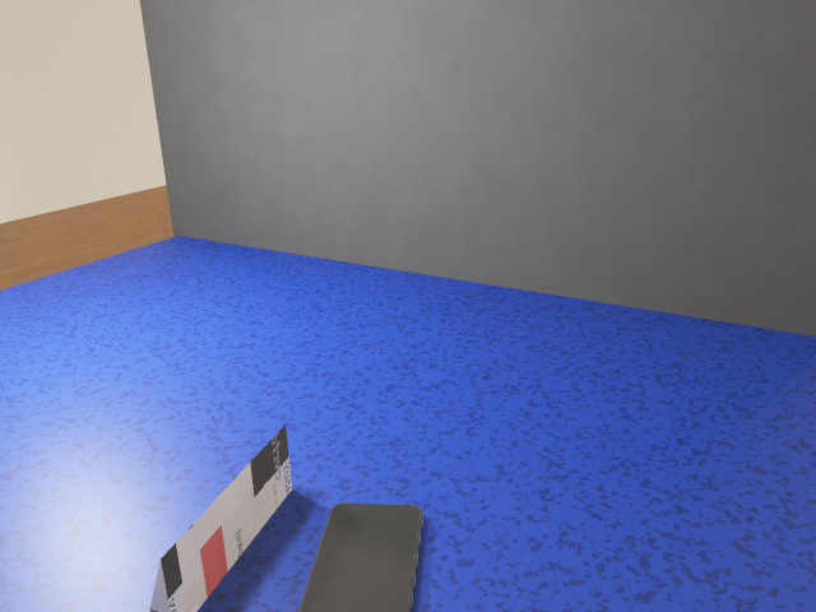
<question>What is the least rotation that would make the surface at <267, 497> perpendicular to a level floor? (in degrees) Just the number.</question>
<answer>0</answer>
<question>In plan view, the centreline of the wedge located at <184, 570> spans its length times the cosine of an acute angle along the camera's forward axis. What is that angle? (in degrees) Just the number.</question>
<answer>18</answer>
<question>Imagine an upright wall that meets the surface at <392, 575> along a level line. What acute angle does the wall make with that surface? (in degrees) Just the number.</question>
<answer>90</answer>
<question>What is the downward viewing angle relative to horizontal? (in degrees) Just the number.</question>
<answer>21</answer>
